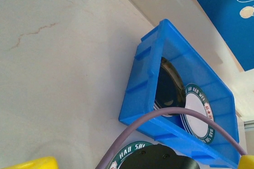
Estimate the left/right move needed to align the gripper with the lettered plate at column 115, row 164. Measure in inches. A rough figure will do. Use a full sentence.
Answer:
With respect to the gripper tips, the lateral displacement of the lettered plate at column 115, row 164 is 2 in left.
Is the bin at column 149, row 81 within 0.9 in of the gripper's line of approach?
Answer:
nope
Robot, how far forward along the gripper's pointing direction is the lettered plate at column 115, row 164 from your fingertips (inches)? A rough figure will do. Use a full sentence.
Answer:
The gripper's remaining advance to be level with the lettered plate at column 115, row 164 is 6 in.
